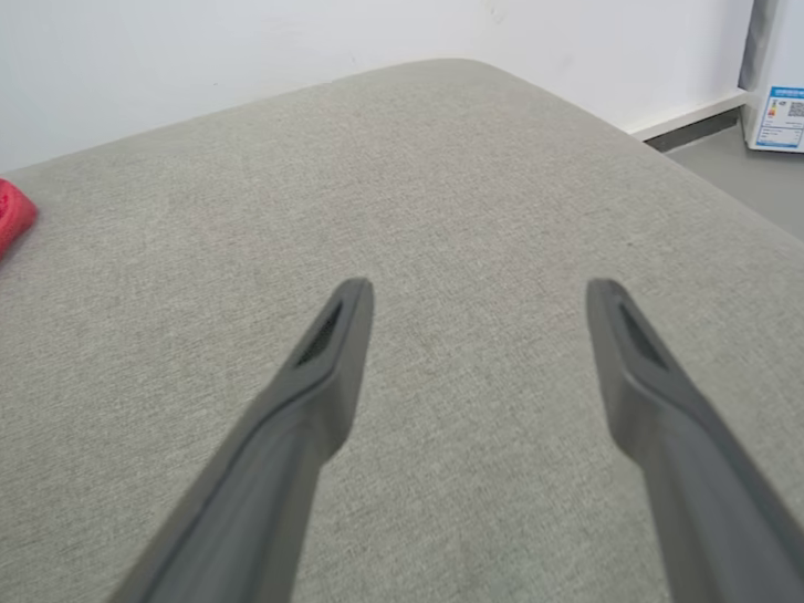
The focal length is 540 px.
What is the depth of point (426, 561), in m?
0.182
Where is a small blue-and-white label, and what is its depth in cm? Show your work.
Position in the image: (790, 101)
Endpoints: (778, 147), (793, 87)
Apparent size = √((793 − 778)² + (147 − 87)²) = 62 px
Physical size ≈ 9.9 cm
Distance = focal length × physical size / apparent size = 540 × 9.9 / 62 = 86.2 cm
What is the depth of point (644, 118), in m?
0.923
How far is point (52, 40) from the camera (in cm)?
53.3
